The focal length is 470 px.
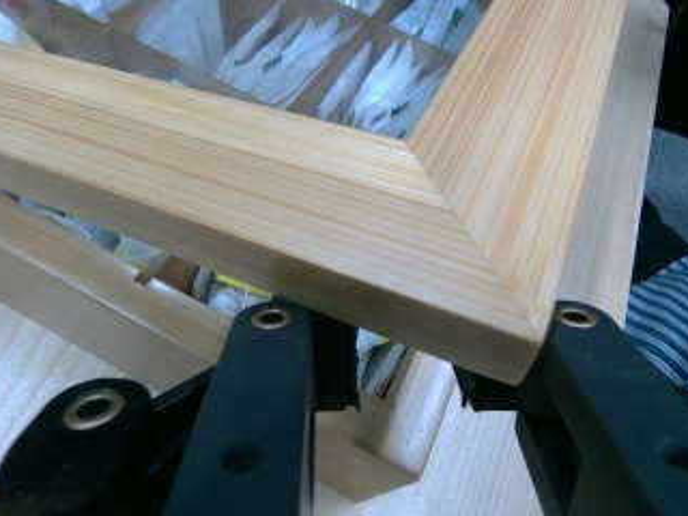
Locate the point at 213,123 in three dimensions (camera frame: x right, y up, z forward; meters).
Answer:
(-0.026, 0.027, 0.093)

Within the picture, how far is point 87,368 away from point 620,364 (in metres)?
0.17

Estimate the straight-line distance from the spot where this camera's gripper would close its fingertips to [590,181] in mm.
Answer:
213

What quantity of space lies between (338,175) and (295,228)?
0.01 metres

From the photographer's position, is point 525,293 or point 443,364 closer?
point 525,293

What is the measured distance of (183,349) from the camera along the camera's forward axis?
0.10m

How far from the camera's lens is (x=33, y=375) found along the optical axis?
16.9 cm

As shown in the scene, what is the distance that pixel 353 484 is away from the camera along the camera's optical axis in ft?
0.43

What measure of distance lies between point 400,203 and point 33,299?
0.12m

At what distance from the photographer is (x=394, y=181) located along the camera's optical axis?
8.5cm

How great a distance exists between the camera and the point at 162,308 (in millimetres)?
104

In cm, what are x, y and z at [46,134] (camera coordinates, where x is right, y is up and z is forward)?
(-5.7, 2.4, 9.1)

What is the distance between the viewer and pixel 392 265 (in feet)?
0.25

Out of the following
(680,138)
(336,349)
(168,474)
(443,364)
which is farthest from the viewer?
(680,138)

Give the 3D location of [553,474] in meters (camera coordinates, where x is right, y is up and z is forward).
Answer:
(0.031, -0.032, 0.068)

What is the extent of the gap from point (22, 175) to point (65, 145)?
0.035 ft

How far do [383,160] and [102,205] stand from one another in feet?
0.17

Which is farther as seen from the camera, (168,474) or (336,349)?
(336,349)

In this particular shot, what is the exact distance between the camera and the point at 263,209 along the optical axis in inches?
3.19

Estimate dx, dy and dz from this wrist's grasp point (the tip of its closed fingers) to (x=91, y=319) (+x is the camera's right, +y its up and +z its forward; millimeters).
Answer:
(-78, -13, 9)

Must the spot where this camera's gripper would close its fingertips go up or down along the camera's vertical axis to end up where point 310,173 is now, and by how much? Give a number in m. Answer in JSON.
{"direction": "up", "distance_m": 0.018}

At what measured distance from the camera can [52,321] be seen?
0.525ft

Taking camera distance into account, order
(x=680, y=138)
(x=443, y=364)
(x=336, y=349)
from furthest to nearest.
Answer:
(x=680, y=138) → (x=443, y=364) → (x=336, y=349)

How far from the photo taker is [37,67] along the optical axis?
0.10 metres

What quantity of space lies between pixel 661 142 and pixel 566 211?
158.7 centimetres

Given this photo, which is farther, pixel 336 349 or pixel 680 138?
pixel 680 138

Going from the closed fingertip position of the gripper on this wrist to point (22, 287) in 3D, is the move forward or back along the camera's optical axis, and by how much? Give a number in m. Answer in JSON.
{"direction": "forward", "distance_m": 0.023}
